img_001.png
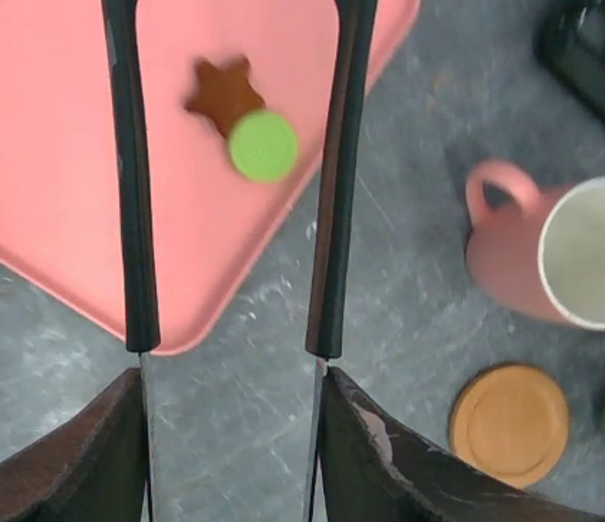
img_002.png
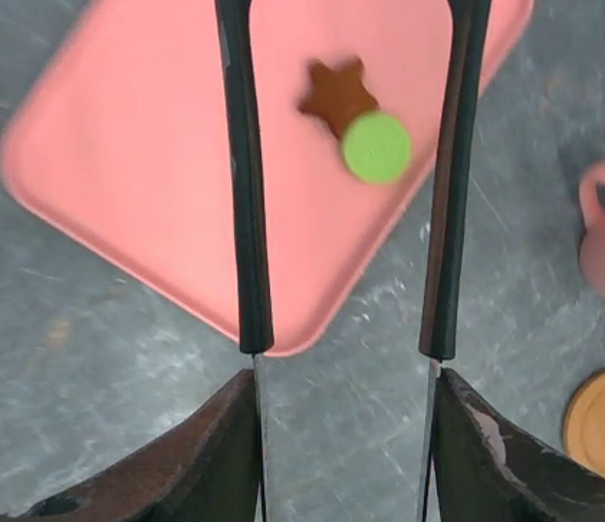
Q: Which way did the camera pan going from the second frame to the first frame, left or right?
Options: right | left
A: right
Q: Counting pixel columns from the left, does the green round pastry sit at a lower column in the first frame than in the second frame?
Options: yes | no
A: yes
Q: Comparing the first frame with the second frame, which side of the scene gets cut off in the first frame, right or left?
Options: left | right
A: left
